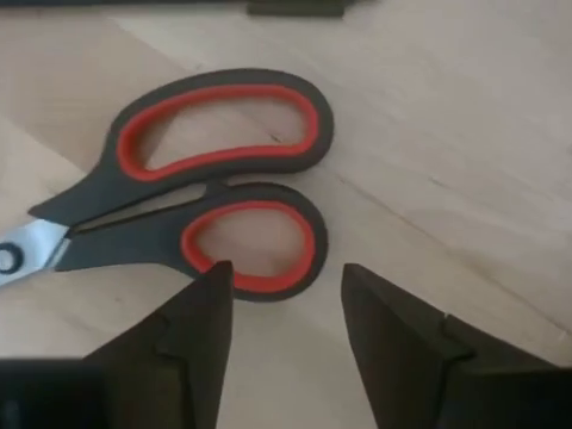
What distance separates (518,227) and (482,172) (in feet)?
0.070

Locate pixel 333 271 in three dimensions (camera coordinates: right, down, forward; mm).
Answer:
(15, 19, 130)

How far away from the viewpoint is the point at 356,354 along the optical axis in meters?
0.094

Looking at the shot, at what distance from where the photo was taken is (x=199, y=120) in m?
0.124

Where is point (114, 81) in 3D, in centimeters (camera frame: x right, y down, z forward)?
(-5.6, -4.4, 12.2)

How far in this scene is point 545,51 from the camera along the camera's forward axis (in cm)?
12.1

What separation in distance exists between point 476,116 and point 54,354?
165 millimetres

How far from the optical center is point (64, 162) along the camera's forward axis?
125mm

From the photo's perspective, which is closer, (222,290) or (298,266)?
(222,290)

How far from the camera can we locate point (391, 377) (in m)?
0.076

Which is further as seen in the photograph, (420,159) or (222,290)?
(420,159)

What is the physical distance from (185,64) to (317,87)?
43 millimetres

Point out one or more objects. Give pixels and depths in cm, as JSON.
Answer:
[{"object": "red-handled scissors", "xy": [182, 191], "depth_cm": 12.6}]

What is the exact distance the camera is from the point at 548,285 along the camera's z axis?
13.1 cm

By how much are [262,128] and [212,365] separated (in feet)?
0.254

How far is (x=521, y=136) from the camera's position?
125mm

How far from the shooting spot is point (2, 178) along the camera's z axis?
0.126 meters
